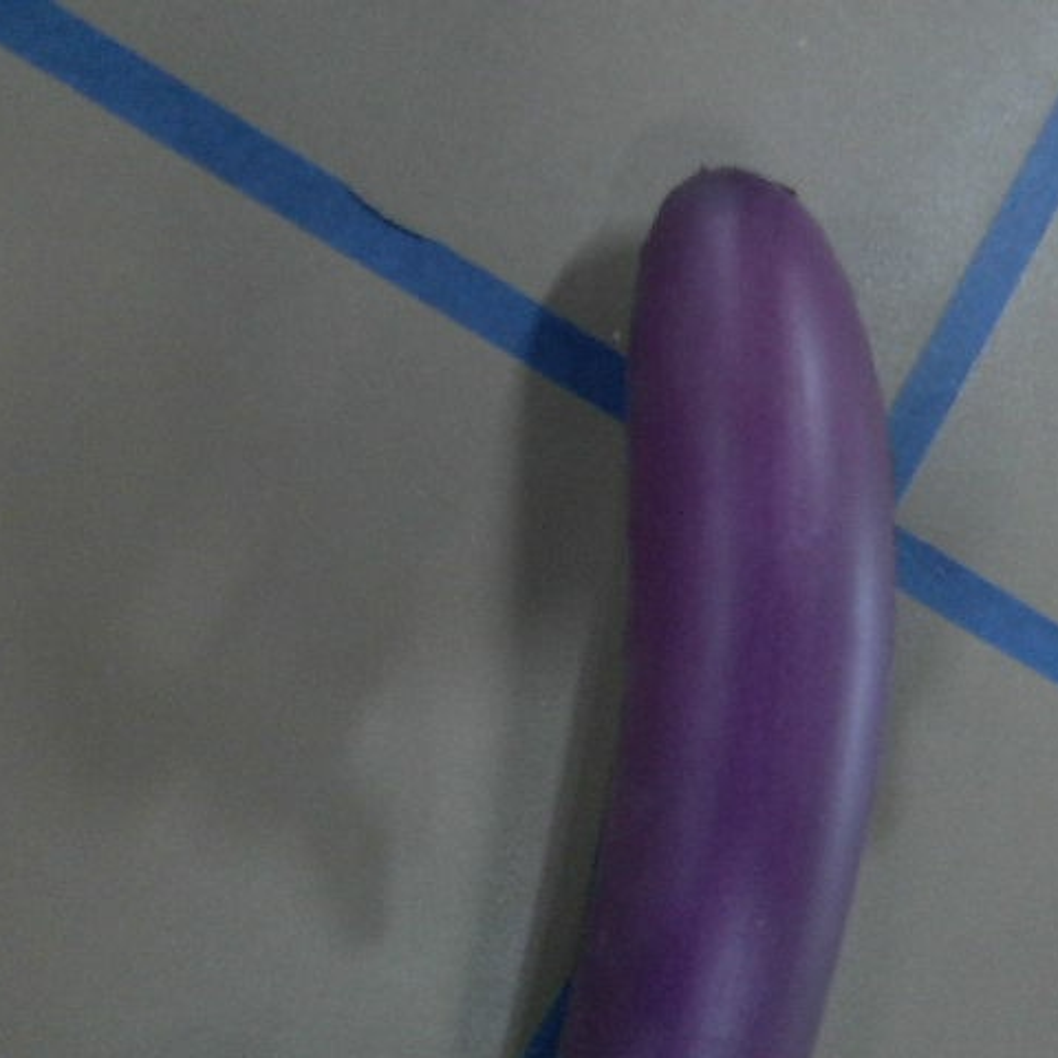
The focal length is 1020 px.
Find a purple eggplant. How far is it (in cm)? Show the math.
Position in the image: (759, 424)
Edges: (630, 611), (891, 637)
Span in pixels = √((891 − 630)² + (637 − 611)²) = 262 px
Physical span ≈ 3.9 cm
Distance from the camera = focal length × physical span ÷ span in pixels = 1020 × 3.9 ÷ 262 = 15.2 cm
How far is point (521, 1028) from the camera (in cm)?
17.0
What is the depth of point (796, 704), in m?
0.143
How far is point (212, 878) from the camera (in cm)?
16.3
